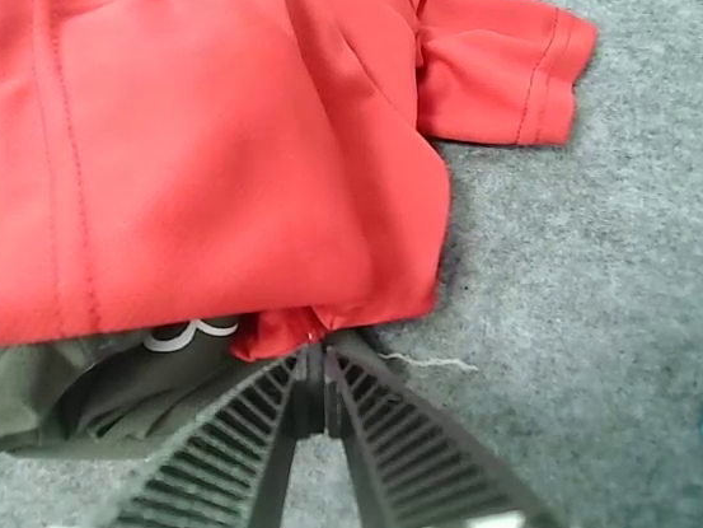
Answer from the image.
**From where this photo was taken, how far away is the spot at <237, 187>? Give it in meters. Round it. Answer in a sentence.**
The spot at <237, 187> appears at a camera distance of 0.13 m.

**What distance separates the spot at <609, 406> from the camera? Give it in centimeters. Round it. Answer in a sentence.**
The spot at <609, 406> has a depth from the camera of 18 cm.

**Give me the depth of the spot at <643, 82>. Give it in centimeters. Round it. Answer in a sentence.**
Measured from the camera, the spot at <643, 82> is 24 cm away.

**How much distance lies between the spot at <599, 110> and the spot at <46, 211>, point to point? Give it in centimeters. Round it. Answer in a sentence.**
Taking depth into account, the spot at <599, 110> and the spot at <46, 211> are 21 cm apart.

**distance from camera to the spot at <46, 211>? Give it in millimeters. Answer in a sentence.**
In camera coordinates, the spot at <46, 211> has a depth of 114 mm.

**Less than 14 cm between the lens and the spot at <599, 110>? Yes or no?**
No

